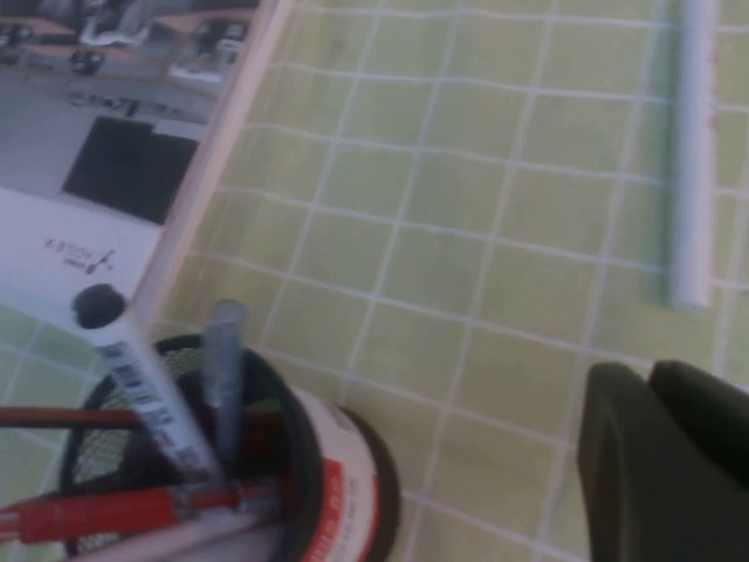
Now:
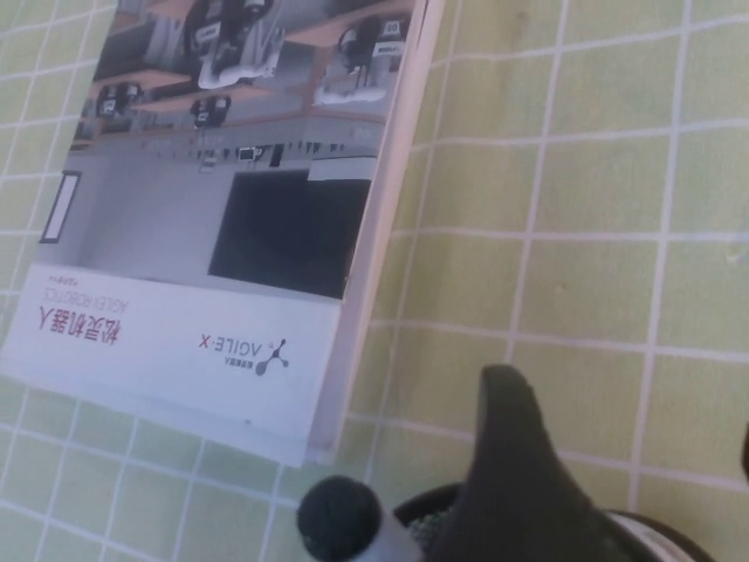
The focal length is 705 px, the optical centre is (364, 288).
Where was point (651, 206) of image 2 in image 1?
[393, 199]
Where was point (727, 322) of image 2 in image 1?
[420, 282]
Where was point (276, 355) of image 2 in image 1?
[104, 260]
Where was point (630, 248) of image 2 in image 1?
[374, 225]
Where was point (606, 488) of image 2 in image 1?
[325, 383]
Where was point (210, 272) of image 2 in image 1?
[62, 189]
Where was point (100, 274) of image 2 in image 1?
out of view
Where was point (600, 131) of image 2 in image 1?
[373, 141]
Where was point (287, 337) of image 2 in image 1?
[115, 248]
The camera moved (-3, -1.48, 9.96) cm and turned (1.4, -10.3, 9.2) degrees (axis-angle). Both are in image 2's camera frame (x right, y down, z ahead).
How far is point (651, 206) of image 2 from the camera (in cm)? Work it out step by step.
Same point in image 1: (393, 199)
Lens distortion: small
With the camera's turn undone = (393, 199) rotated by (-1.4, 10.3, -9.2) degrees = (508, 201)
Parallax in x = 508 − 651 = -143 px
Pixels from centre = 508 − 364 = 144 px
Depth = (focal length × move right − pixels from centre × move ahead) / parallax = (705 × (-3) − 144 × 9.96) / (-143) = (-2115 − 1434.24) / (-143) = -3549.24 / (-143) = 24.8 cm
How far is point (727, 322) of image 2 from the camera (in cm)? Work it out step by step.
Same point in image 1: (420, 282)
Lens distortion: small
With the camera's turn undone = (420, 282) rotated by (-1.4, 10.3, -9.2) degrees = (550, 280)
Parallax in x = 550 − 727 = -177 px
Pixels from centre = 550 − 364 = 186 px
Depth = (focal length × move right − pixels from centre × move ahead) / parallax = (705 × (-3) − 186 × 9.96) / (-177) = (-2115 − 1852.56) / (-177) = -3967.56 / (-177) = 22.4 cm
